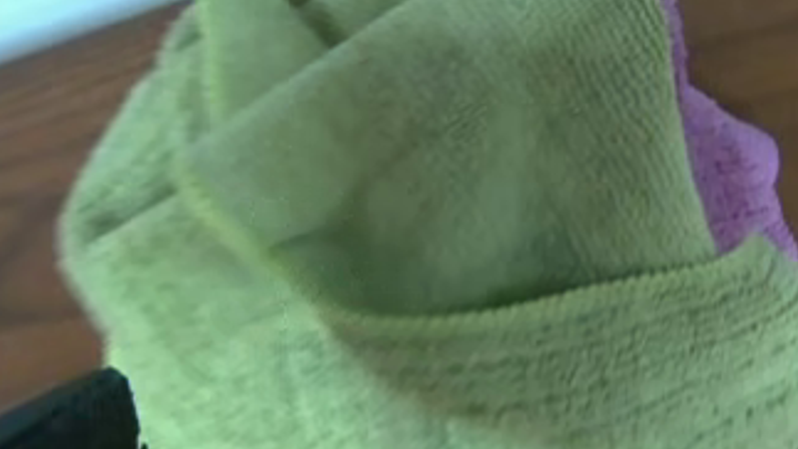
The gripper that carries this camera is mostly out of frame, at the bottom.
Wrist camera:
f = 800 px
Q1. Am I, at my fingertips, closer than 89 millimetres to the green cloth near (x=441, y=334)?
A1. Yes.

